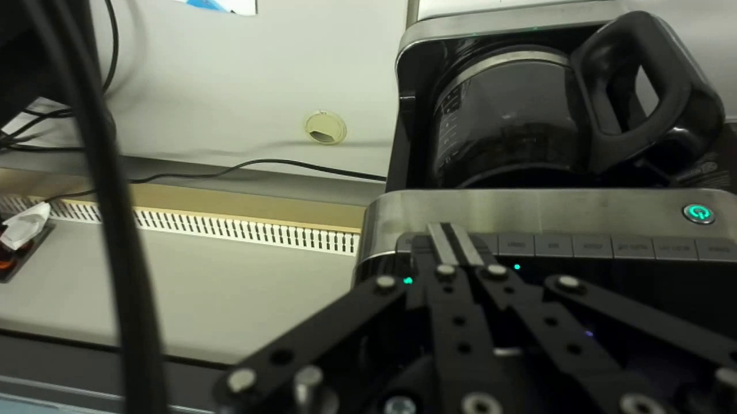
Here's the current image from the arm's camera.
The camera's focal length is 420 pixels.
the depth at the green-lit power button at (x=699, y=214)? Answer in a sentence.
The distance between the lens and the green-lit power button at (x=699, y=214) is 7.8 inches.

How much further away from here is pixel (x=177, y=141) than pixel (x=26, y=296)? Answer in a sentence.
The difference in camera distance, pixel (x=177, y=141) minus pixel (x=26, y=296), is 5.0 inches.

Work out how far pixel (x=546, y=242) is from the camera's viewpoint. Answer in a sentence.
The depth of pixel (x=546, y=242) is 7.9 inches.

